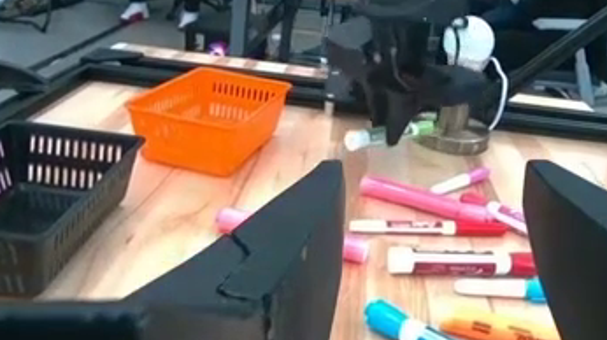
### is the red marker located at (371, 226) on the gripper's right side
no

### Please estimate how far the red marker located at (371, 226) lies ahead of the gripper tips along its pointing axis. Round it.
roughly 0.31m

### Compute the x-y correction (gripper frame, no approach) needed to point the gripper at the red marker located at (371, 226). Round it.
left 0.03m / down 0.21m

